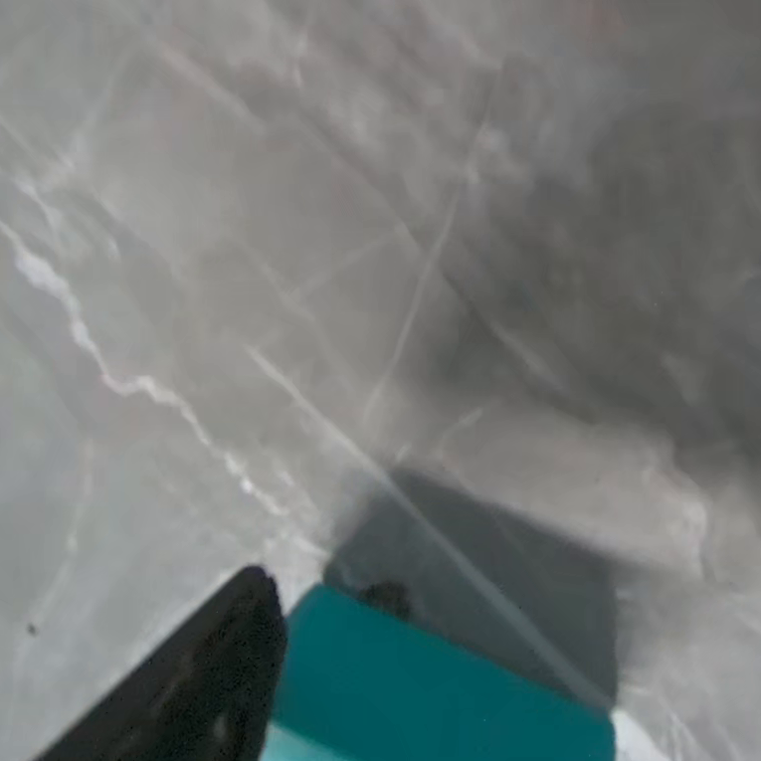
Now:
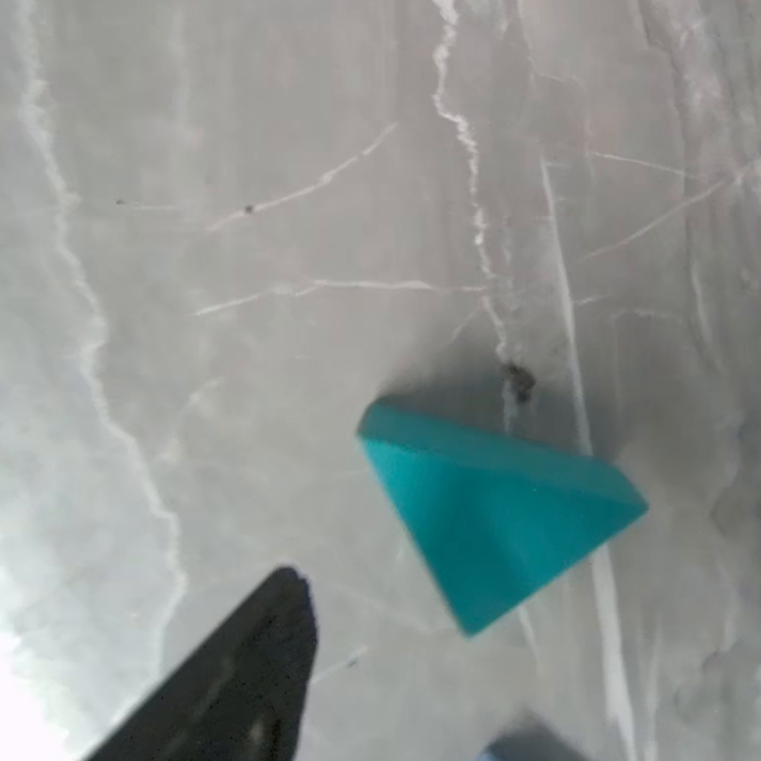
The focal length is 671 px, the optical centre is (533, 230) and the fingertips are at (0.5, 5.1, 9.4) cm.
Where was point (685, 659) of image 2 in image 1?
out of view
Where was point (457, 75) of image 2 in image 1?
[108, 339]
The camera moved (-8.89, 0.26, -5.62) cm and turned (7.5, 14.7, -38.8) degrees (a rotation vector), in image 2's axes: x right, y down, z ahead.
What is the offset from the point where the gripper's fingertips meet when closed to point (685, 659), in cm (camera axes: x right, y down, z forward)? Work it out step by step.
Same point in image 1: out of view, so can't triangulate
Depth ≈ 16.2 cm
Right of the camera ≈ 3.7 cm
Down from the camera ≈ 9.7 cm
Offset = (right, down, depth) - fingertips = (3.7, 9.7, 16.2) - (0.5, 5.1, 9.4) = (3.2, 4.6, 6.8) cm
Is that point where the fingertips would close? no
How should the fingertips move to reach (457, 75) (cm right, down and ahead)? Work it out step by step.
Same point in image 1: (108, 339)
Lens distortion: small
Without the rotation = (108, 339) rotated by (-7.5, -14.7, 38.8) degrees = (-174, 31)
Parallax in x = -174 - 457 = -631 px
Pixels from centre = -174 - 533 = -707 px
Depth = (focal length * move right - pixels from centre * move ahead) / parallax = (671 * (-8.89) - (-707) * (-5.62)) / (-631) = (-5965.19 - 3973.34) / (-631) = -9938.53 / (-631) = 15.8 cm
Right of the camera ≈ -1.8 cm
Down from the camera ≈ -3.4 cm
Offset = (right, down, depth) - fingertips = (-1.8, -3.4, 15.8) - (0.5, 5.1, 9.4) = (-2.3, -8.5, 6.4) cm
Is that point where the fingertips would close? no
